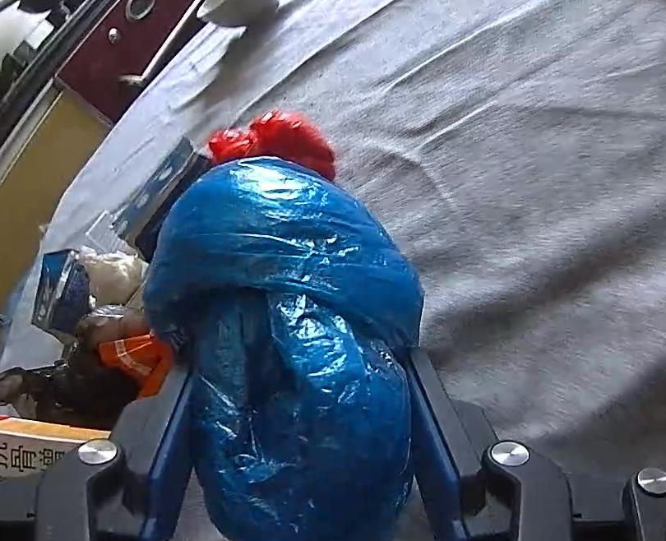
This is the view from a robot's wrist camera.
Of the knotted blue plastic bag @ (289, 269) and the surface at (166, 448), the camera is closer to the surface at (166, 448).
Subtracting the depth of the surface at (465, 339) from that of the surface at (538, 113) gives 0.03 m.
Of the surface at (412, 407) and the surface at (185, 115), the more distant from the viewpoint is the surface at (185, 115).
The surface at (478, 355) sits 0.18 m from the camera.
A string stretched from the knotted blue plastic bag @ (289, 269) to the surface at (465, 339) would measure 0.10 m.
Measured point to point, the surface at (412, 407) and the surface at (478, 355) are 0.09 m apart.
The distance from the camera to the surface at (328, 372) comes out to 0.10 m.
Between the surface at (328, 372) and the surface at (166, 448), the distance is 0.03 m.
